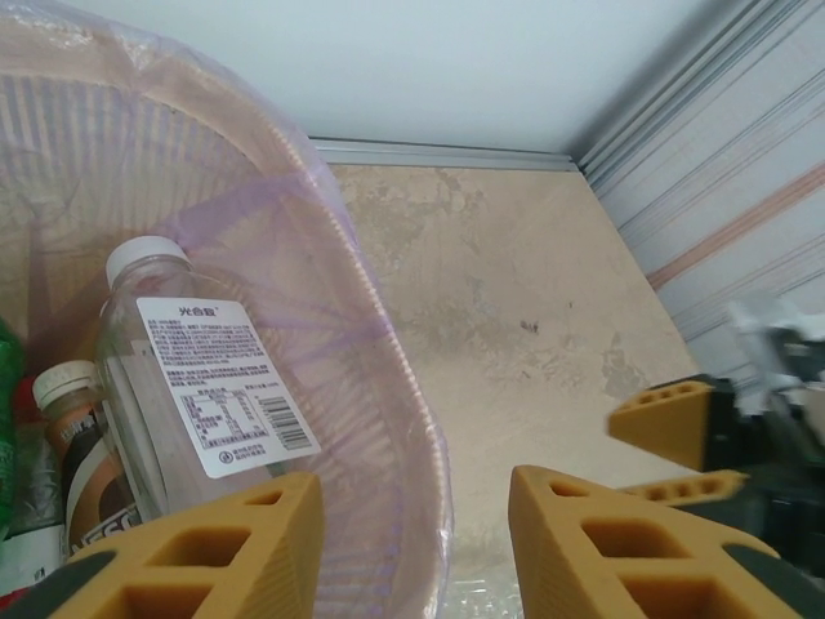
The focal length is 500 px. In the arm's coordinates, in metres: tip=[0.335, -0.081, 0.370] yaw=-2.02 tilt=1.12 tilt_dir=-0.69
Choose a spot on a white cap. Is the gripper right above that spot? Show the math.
White cap: at (142, 248)
Where the gripper would land: (190, 606)
Gap right in the image ~ -0.079 m
Gap up in the image ~ 0.137 m
Image right, in the arm's axes = (cos(yaw), sin(yaw)) = (cos(-2.02), sin(-2.02)) = (-0.434, -0.901)
Image up, in the arm's axes = (-sin(yaw), cos(yaw)) = (0.901, -0.434)
Move = gap right * image right + gap up * image up = -0.079 * (-0.434, -0.901) + 0.137 * (0.901, -0.434) = (0.158, 0.012) m
Goal = tip + move = (0.335, -0.081) + (0.158, 0.012) = (0.493, -0.069) m
Length of the move = sqrt(0.158**2 + 0.012**2) = 0.158 m
Lined up (within 0.02 m)? 0.158 >= 0.02, so no
